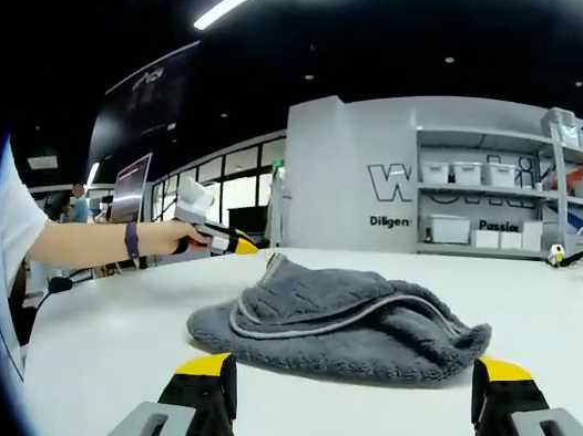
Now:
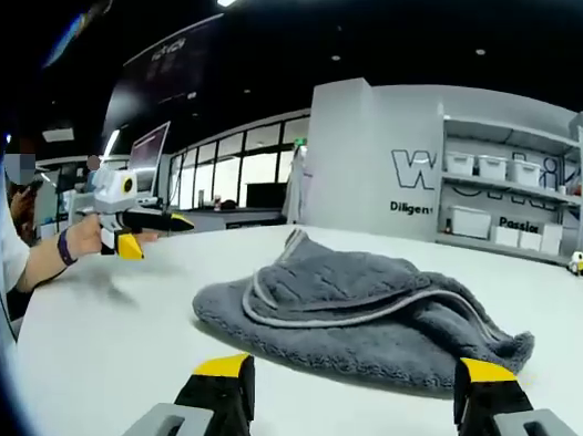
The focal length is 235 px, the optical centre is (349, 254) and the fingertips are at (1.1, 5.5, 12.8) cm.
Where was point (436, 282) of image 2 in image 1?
[399, 289]
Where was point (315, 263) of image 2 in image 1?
[291, 282]
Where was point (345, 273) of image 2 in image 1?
[317, 289]
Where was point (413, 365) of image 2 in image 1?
[377, 360]
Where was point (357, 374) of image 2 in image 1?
[328, 371]
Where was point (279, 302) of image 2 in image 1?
[262, 318]
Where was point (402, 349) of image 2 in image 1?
[369, 348]
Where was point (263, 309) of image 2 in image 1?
[247, 324]
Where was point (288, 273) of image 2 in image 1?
[268, 292]
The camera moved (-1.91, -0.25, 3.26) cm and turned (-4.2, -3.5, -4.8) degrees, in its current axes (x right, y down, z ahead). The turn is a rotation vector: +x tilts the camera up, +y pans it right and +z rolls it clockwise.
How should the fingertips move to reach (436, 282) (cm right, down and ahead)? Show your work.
Match in image 1: (399, 289)
Lens distortion: too large to triangulate
Depth by eye ≈ 22.9 cm
Right of the camera ≈ 8.9 cm
Down from the camera ≈ 2.9 cm
From the fingertips = (right, down, depth) − fingertips = (8.9, 2.9, 22.9) − (1.1, 5.5, 12.8) = (7.8, -2.6, 10.1) cm
Would the fingertips close on that exact spot? no
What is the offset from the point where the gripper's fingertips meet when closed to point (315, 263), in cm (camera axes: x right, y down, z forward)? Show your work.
Match in image 1: (291, 282)
Lens distortion: too large to triangulate
Depth by eye ≈ 25.9 cm
Right of the camera = (x − centre x) × depth ÷ focal length = (315 − 349) × 25.9 ÷ 235 = -3.7 cm
Down from the camera = (y − centre y) × depth ÷ focal length = (263 − 254) × 25.9 ÷ 235 = 1.0 cm
From the fingertips = (right, down, depth) − fingertips = (-3.7, 1.0, 25.9) − (1.1, 5.5, 12.8) = (-4.8, -4.5, 13.1) cm
Would the fingertips close on that exact spot? no
